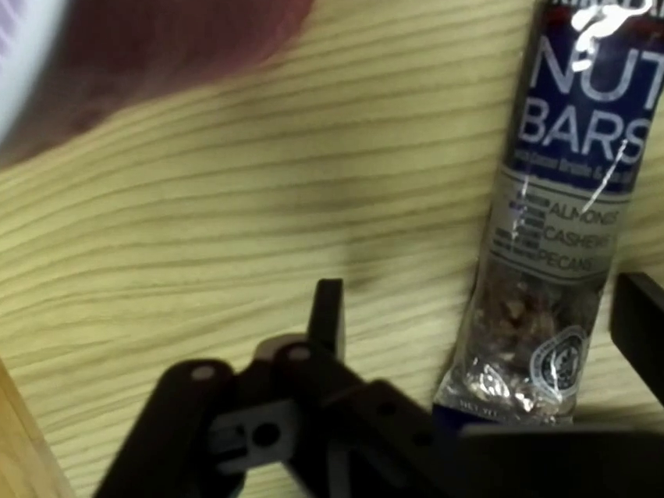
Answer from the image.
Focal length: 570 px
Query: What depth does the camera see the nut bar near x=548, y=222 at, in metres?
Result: 0.139 m.
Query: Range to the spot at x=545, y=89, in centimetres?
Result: 13.2 cm.
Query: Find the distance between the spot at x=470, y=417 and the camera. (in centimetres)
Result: 16.7 cm.
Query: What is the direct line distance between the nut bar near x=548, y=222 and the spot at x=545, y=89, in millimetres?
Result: 32 mm.
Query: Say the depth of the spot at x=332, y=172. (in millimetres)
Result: 173 mm.
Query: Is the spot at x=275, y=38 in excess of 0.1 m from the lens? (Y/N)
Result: Y.
